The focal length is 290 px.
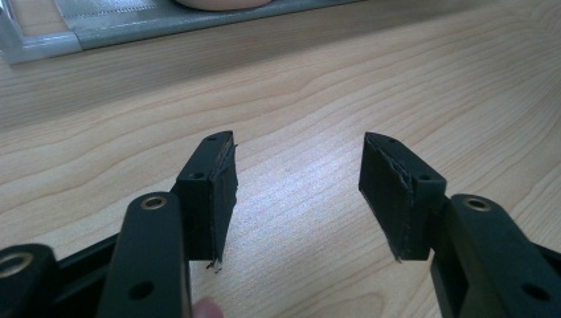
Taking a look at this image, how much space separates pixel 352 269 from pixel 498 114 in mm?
188

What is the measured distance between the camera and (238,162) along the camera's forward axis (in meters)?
0.151

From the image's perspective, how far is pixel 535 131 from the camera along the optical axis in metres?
0.223

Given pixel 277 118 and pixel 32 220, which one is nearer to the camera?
pixel 32 220

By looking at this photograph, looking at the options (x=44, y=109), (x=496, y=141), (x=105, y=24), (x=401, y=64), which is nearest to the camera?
(x=44, y=109)

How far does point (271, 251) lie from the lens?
130mm

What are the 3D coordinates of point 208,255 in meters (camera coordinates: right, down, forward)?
(-0.020, 0.027, 0.081)

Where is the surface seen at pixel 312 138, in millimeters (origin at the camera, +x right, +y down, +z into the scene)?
(20, -12, 171)

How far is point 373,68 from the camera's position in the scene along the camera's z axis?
0.222 meters

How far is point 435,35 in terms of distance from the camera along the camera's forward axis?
27.2 cm

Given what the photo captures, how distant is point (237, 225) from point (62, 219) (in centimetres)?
7.3

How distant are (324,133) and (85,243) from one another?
0.132 m

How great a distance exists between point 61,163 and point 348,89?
17.3 cm

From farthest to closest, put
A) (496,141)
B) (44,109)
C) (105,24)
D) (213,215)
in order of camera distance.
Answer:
(496,141) > (105,24) > (44,109) > (213,215)

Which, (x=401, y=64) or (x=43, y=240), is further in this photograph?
(x=401, y=64)

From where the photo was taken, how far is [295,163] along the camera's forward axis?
0.520 ft

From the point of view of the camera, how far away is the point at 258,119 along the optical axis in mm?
170

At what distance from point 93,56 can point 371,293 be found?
0.198 m

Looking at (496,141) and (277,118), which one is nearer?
(277,118)

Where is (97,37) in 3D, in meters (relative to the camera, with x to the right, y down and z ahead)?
(-0.107, -0.071, 0.168)

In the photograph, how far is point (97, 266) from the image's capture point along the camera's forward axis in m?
0.066

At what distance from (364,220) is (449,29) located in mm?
246

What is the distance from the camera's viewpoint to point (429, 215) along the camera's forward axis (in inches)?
3.07
